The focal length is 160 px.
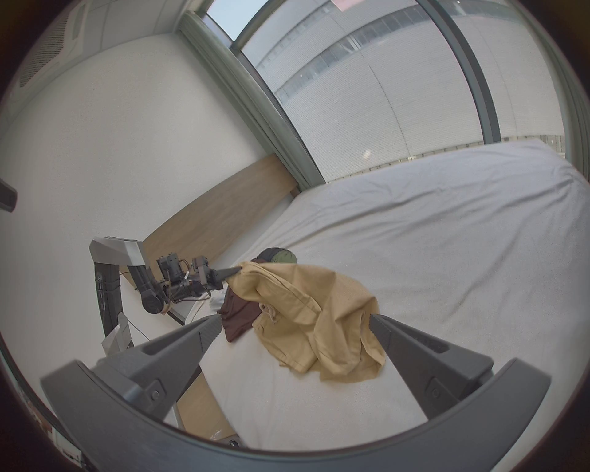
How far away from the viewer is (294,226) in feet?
3.13

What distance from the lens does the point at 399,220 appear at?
49.2 cm

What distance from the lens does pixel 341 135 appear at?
43.52 inches

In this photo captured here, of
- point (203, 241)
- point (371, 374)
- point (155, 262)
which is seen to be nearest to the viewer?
point (371, 374)

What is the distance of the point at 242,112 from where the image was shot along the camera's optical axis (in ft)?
3.98

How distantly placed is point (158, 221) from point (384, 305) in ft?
3.93

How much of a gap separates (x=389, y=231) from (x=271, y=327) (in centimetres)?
48.3

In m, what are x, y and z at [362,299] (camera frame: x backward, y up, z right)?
(-0.264, -0.114, 0.123)

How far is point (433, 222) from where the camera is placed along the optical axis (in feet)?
1.29

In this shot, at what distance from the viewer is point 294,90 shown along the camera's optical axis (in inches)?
40.46

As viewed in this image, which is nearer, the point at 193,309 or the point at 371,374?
the point at 371,374

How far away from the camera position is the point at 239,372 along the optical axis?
1.151 feet

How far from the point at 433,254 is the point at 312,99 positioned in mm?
1347

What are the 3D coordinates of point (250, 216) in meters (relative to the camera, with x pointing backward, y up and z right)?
(-1.190, 0.152, -0.339)

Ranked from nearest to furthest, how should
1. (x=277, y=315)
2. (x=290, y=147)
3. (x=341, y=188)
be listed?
(x=277, y=315), (x=341, y=188), (x=290, y=147)

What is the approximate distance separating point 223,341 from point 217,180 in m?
1.08

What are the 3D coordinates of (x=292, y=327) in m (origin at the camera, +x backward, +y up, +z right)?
(-0.399, -0.247, -0.007)

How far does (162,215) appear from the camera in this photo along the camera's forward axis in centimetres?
83.2

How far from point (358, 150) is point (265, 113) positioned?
2.692 ft

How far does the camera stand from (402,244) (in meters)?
0.41

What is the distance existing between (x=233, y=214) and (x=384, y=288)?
3.423 feet

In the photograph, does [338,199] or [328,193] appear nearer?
[338,199]

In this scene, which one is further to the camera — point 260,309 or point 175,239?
point 175,239
